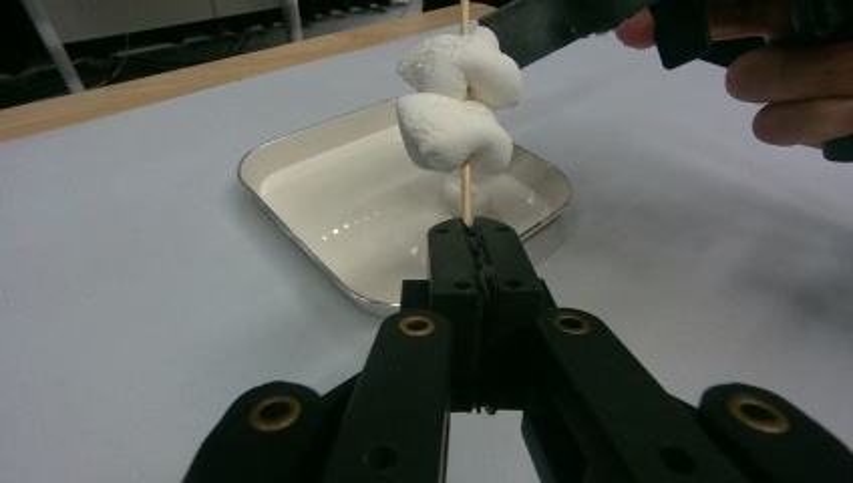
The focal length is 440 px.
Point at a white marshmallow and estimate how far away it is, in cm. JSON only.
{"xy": [453, 65], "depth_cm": 17.0}
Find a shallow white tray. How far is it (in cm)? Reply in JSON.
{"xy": [353, 202], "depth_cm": 25.5}
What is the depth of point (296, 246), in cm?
22.9
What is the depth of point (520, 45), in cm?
17.5
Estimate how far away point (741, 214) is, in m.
0.272
